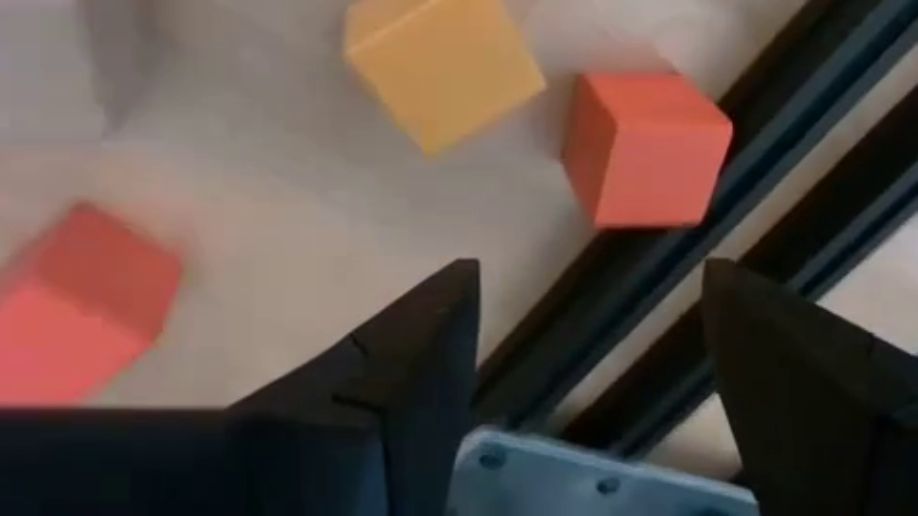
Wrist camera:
If the arm slides the small orange cube at <651, 132> to the left in the image, does that move it toward or away from the small yellow cube at <438, 56>? Answer in JSON.
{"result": "toward"}

Would swinging the camera right bring the small orange cube at <651, 132> closer to the middle of the image? Answer in JSON.
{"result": "yes"}

